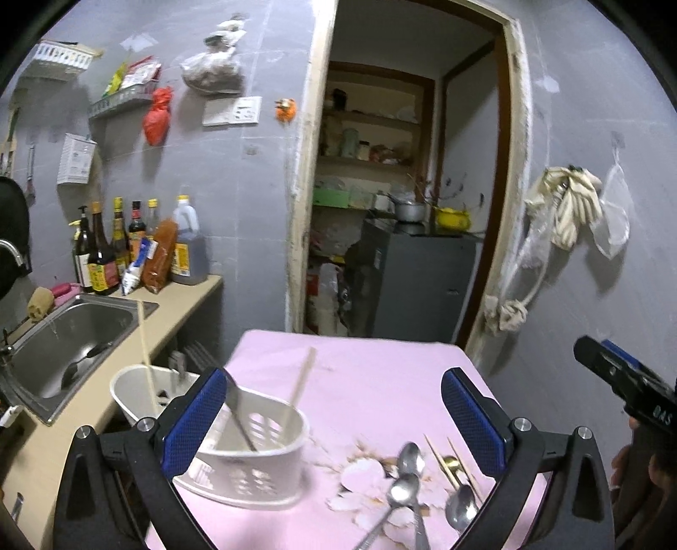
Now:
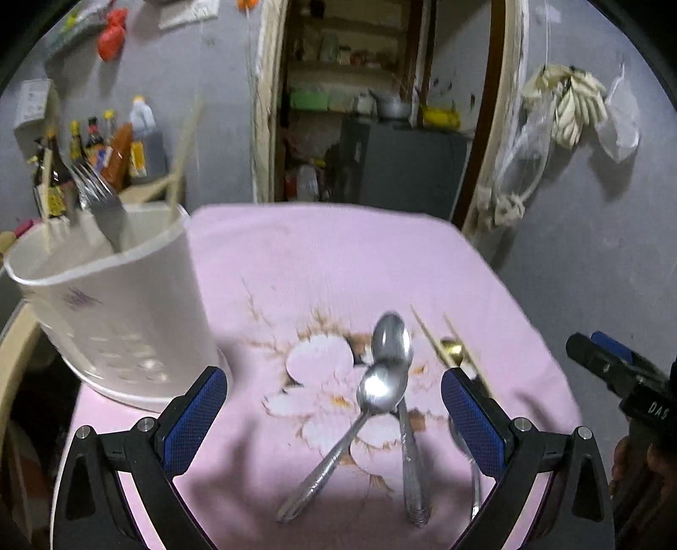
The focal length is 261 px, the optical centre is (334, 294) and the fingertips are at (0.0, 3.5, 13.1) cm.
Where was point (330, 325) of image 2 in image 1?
[368, 452]
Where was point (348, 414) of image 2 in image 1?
[382, 508]
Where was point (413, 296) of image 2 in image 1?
[426, 426]
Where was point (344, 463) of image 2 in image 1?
[380, 536]
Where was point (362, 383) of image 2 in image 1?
[390, 490]
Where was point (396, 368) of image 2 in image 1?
[412, 480]
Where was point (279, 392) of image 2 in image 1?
[336, 496]
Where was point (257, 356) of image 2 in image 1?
[319, 472]
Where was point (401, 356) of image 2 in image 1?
[416, 472]
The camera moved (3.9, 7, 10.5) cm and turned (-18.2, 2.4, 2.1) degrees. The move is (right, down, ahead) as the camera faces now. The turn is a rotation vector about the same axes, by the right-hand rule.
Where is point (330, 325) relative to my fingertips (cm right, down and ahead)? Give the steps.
Match in image 1: (368, 452)
Lens distortion: too large to triangulate
Estimated depth ≈ 22.4 cm
Right of the camera = (x − centre x) × depth ÷ focal length = (330 − 334) × 22.4 ÷ 261 = -0.3 cm
Down from the camera = (y − centre y) × depth ÷ focal length = (325 − 294) × 22.4 ÷ 261 = 2.7 cm
Offset = (right, down, depth) − fingertips = (-0.3, 2.7, 22.4) − (0.0, 3.5, 13.1) = (-0.3, -0.8, 9.3) cm
Is that point where the fingertips would close? no
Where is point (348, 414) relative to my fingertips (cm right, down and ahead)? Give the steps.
Match in image 1: (382, 508)
Lens distortion: too large to triangulate
Estimated depth ≈ 16.5 cm
Right of the camera ≈ 1.0 cm
Down from the camera ≈ 8.2 cm
Offset = (right, down, depth) − fingertips = (1.0, 8.2, 16.5) − (0.0, 3.5, 13.1) = (1.0, 4.7, 3.4) cm
Is that point where the fingertips would close? no
